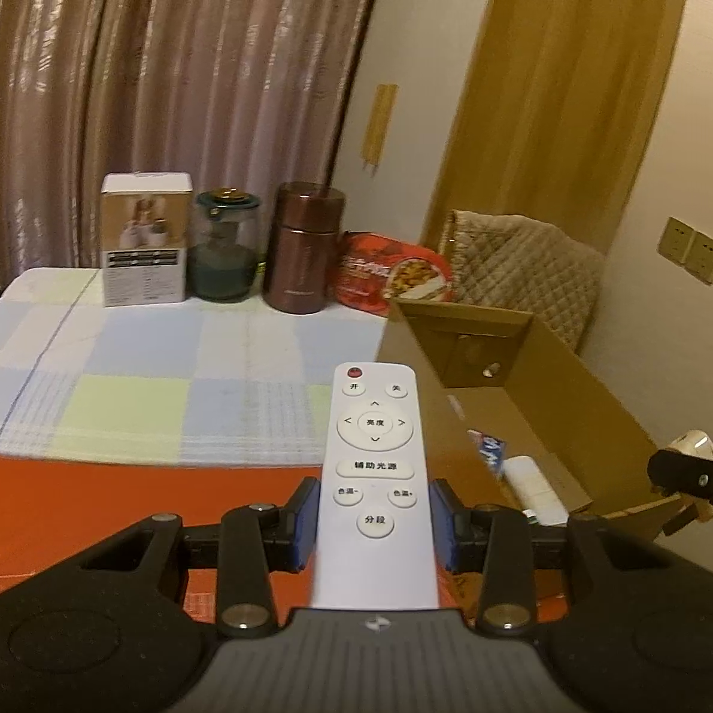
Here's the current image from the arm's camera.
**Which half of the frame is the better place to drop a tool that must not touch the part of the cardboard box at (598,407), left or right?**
left

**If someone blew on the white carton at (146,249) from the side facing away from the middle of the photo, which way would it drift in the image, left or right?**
right

